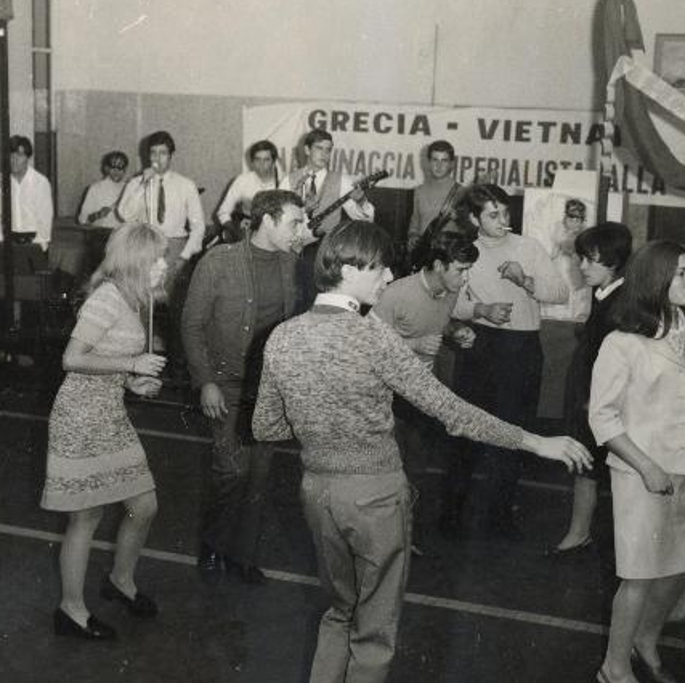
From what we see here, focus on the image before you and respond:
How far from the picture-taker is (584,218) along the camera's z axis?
9174 mm

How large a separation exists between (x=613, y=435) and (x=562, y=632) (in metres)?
1.36

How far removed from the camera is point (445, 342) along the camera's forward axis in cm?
632

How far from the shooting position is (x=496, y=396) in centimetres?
645

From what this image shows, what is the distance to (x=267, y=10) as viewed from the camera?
11.3 meters

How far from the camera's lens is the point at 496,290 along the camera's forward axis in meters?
6.32

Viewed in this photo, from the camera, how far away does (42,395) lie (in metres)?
9.69

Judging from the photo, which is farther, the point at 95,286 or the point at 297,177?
the point at 297,177

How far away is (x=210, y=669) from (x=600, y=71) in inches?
279

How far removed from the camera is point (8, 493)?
7.11m

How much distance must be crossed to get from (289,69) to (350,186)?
238 cm

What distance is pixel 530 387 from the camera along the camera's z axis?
6518 mm

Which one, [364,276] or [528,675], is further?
[528,675]

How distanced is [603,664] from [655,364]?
48.1 inches

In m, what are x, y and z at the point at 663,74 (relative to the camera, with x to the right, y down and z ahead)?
(2.71, -2.26, 9.94)

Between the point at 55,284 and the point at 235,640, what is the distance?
588cm

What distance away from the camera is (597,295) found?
19.2ft

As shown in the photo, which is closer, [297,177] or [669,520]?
[669,520]

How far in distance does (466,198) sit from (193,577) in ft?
8.15

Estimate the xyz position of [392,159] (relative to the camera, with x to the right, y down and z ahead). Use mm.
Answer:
(441, -1613, 10449)

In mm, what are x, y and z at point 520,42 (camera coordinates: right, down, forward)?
(1576, -2648, 10424)

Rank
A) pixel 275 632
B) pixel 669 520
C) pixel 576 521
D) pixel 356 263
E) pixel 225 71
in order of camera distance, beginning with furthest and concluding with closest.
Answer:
pixel 225 71
pixel 576 521
pixel 275 632
pixel 669 520
pixel 356 263

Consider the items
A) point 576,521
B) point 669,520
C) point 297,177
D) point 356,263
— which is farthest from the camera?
point 297,177
